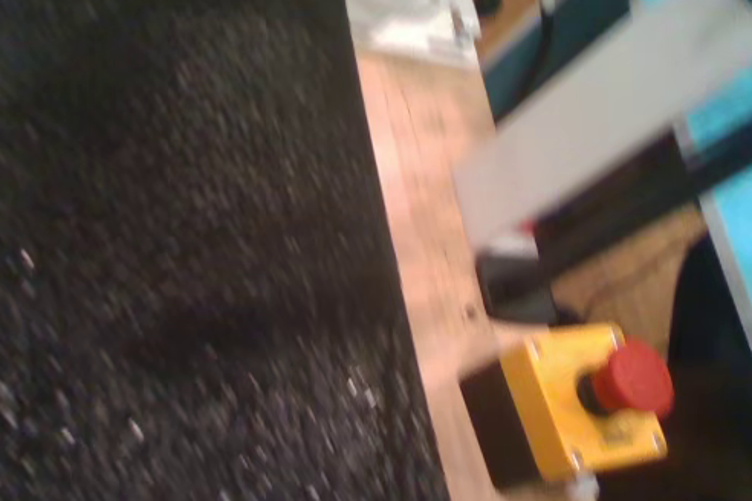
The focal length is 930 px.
Prompt: will need to grip the red button, how wide is it
Options: 25 mm | 39 mm | 17 mm
Response: 39 mm

